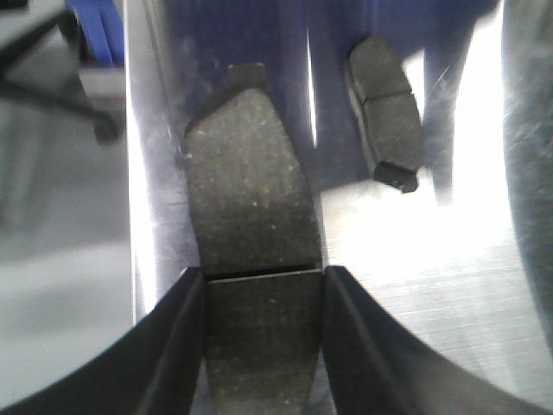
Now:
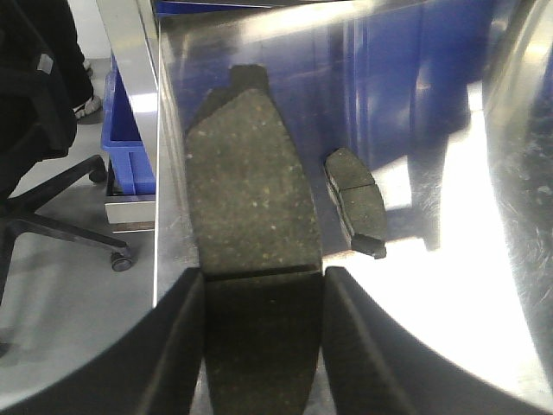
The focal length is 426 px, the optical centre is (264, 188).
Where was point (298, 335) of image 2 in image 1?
moved
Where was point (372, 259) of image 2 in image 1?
[399, 193]
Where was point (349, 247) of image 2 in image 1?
[371, 176]
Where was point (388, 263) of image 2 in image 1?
[420, 196]
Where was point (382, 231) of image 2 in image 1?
[416, 158]
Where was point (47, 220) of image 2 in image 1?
[18, 89]
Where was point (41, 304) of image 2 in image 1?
[25, 176]
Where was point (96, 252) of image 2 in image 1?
[77, 122]
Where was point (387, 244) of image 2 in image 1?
[419, 173]
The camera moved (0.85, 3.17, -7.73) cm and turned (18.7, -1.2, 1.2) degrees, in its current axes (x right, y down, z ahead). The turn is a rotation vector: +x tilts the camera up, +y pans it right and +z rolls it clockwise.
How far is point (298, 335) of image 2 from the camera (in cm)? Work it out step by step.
Match in image 1: it moved, so can't triangulate
Estimated depth ≈ 11.9 cm
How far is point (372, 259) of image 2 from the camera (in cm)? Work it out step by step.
Match in image 1: (399, 193)
Lens distortion: small
Corrected for the turn = (399, 193) rotated by (-18.7, 1.2, -1.2) degrees = (419, 335)
Disparity in y = 335 − 259 = 76 px
Pixels from centre = 335 − 188 = 147 px
Depth = (focal length × move down − pixels from centre × move ahead) / disparity = (426 × 3.17 − 147 × (-7.73)) / 76 = (1350.42 − (-1136.31)) / 76 = 2486.73 / 76 = 32.7 cm
